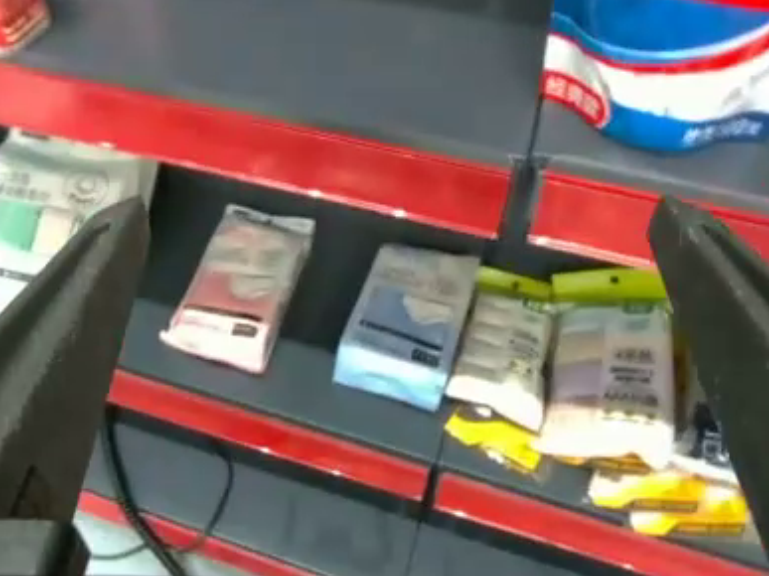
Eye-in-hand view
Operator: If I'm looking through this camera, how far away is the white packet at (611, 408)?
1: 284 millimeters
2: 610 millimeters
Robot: 2
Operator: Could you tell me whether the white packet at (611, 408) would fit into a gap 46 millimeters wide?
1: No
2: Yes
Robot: 1
